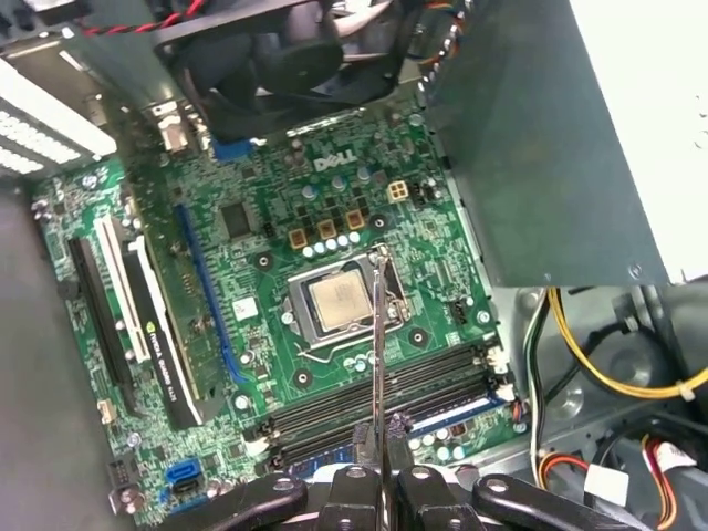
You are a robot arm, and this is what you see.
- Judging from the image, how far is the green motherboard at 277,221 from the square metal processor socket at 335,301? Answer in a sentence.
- Taking depth into account, the green motherboard at 277,221 and the square metal processor socket at 335,301 are 6.1 centimetres apart.
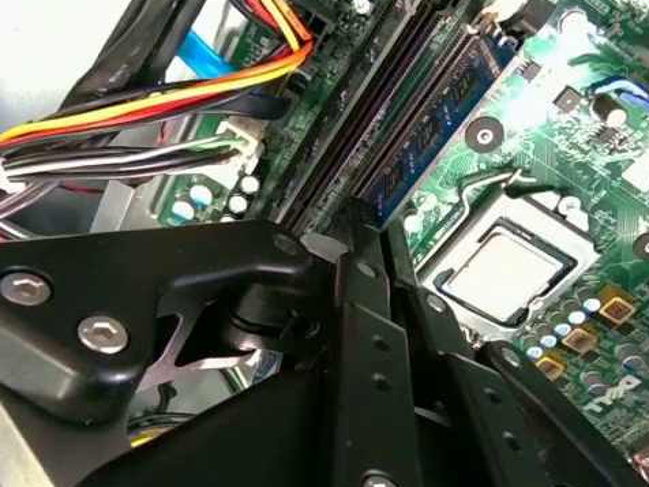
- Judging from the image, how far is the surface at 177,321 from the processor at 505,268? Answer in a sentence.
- Taking depth into account, the surface at 177,321 and the processor at 505,268 are 13.2 centimetres apart.
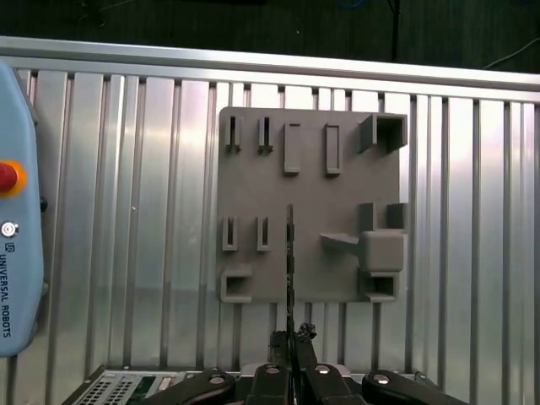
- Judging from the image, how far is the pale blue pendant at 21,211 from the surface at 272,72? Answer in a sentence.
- Taking depth into account, the pale blue pendant at 21,211 and the surface at 272,72 are 30.1 centimetres apart.
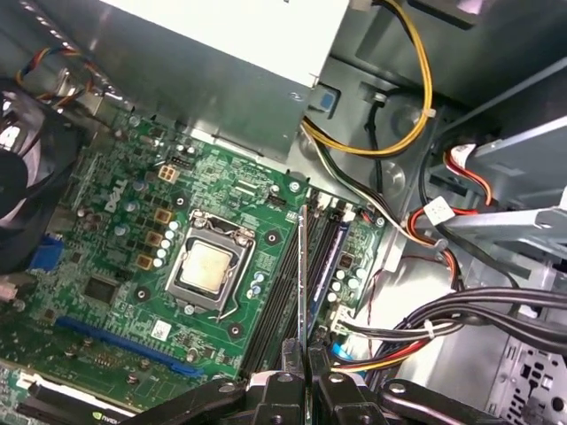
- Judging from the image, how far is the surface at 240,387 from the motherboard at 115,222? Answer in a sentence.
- Taking depth into account, the surface at 240,387 and the motherboard at 115,222 are 20.1 centimetres apart.
